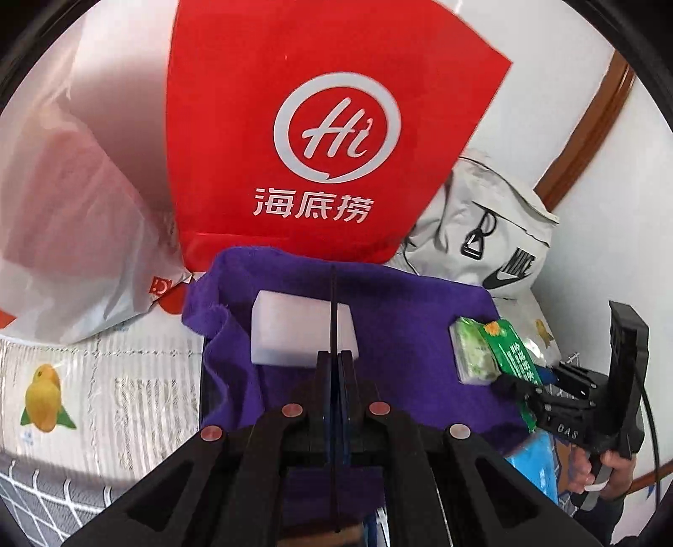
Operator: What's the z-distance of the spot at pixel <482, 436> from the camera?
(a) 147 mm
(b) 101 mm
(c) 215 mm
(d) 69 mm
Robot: (c) 215 mm
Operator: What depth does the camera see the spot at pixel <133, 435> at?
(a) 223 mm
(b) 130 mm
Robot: (b) 130 mm
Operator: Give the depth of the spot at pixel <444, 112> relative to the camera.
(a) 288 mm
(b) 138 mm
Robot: (b) 138 mm
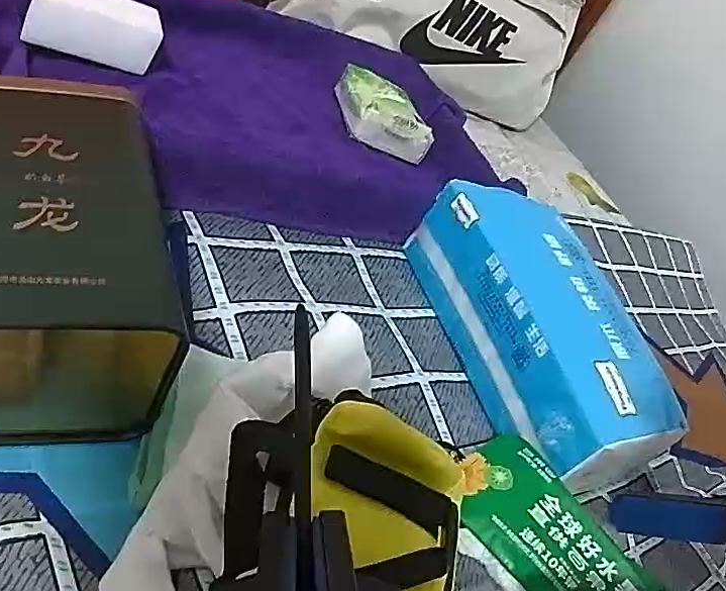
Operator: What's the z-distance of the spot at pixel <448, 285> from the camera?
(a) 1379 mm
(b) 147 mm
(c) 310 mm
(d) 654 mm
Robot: (c) 310 mm
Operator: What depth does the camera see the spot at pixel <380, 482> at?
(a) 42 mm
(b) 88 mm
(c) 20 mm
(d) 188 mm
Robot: (d) 188 mm
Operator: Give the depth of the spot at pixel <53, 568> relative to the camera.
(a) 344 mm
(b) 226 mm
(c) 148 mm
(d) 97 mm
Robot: (c) 148 mm
